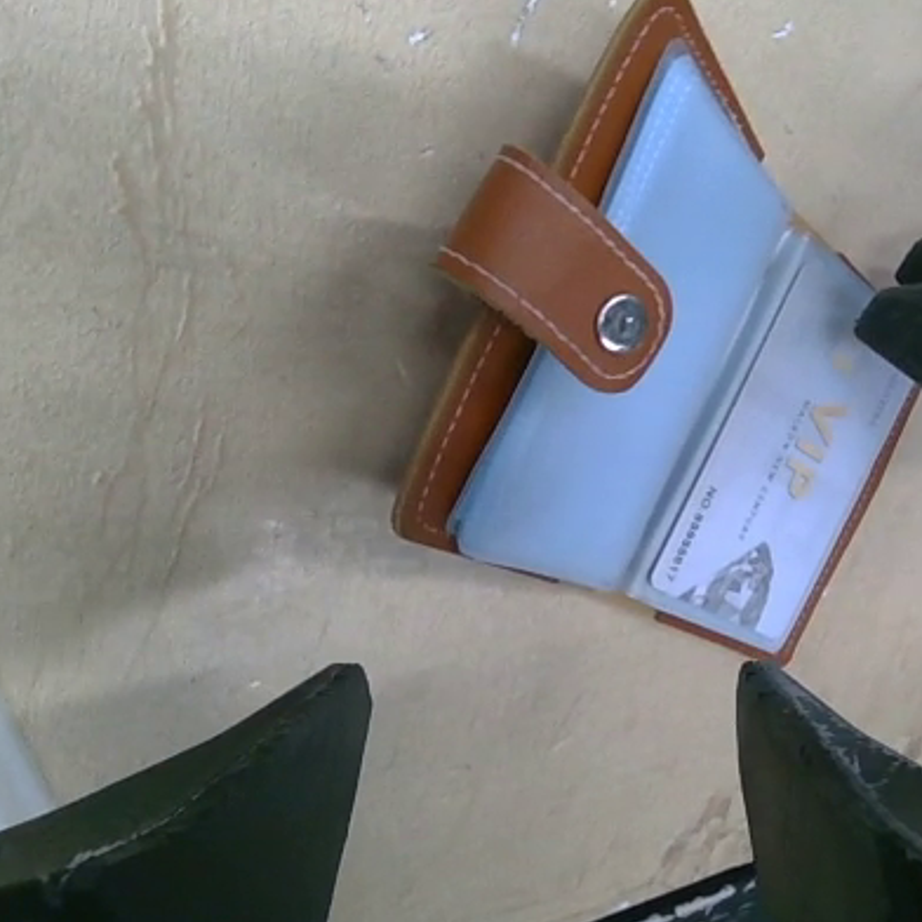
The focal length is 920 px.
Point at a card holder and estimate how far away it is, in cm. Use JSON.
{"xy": [685, 462], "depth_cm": 20.9}
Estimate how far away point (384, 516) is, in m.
0.18
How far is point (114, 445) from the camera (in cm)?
14.9
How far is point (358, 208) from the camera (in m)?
0.16
